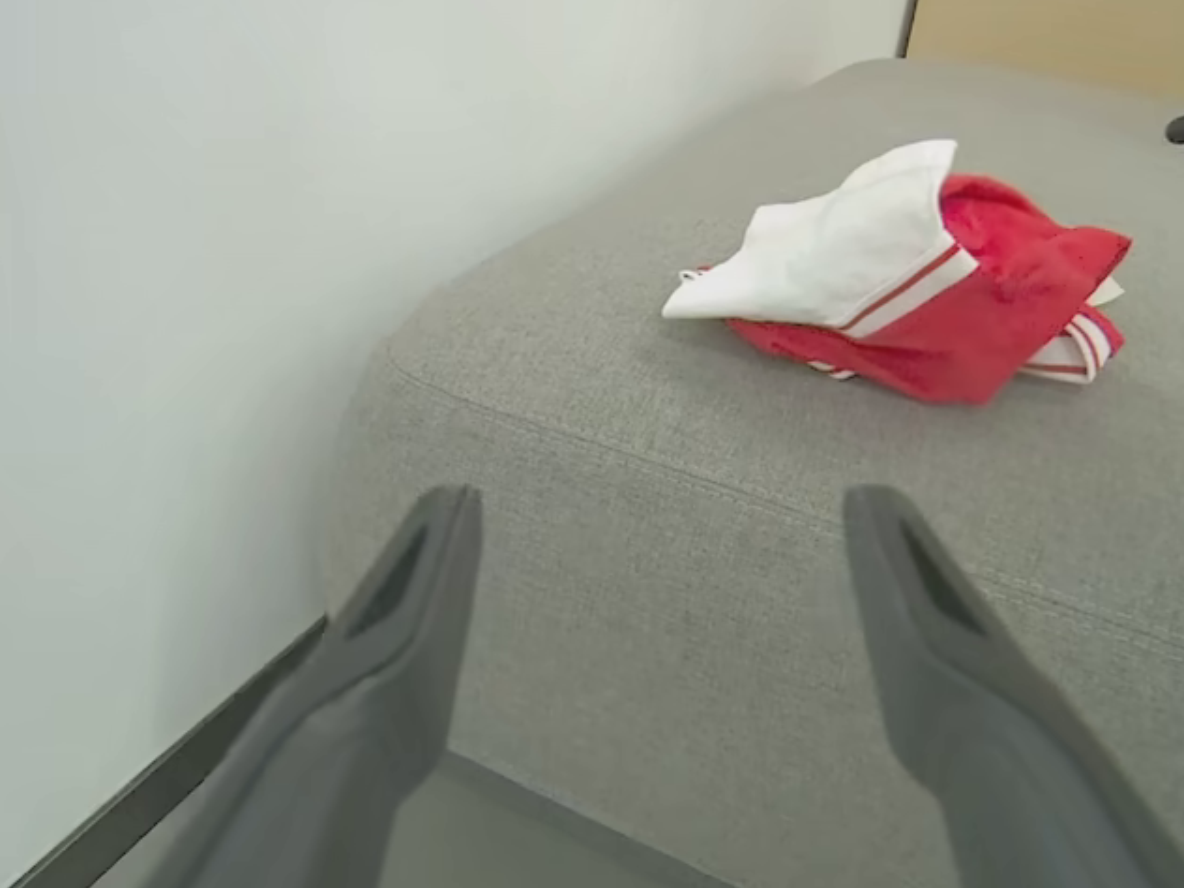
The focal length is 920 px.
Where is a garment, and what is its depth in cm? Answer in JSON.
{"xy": [913, 283], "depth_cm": 35.7}
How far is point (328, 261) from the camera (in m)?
0.573
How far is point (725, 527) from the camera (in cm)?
38.6
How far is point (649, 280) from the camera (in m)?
0.492
